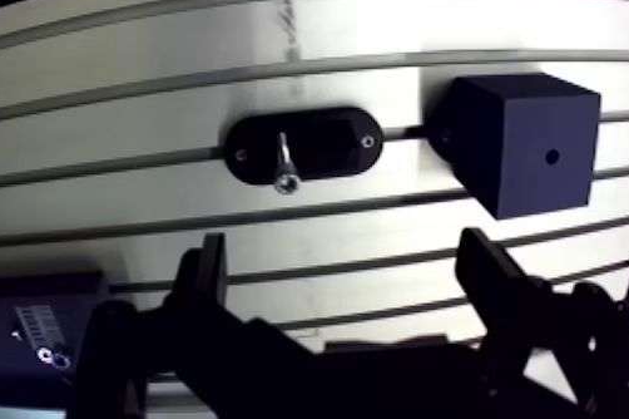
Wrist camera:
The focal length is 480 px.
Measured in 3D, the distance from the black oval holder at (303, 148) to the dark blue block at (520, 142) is thirteen centimetres.
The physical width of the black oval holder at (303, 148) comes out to four centimetres.
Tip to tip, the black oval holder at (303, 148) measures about eleven centimetres.
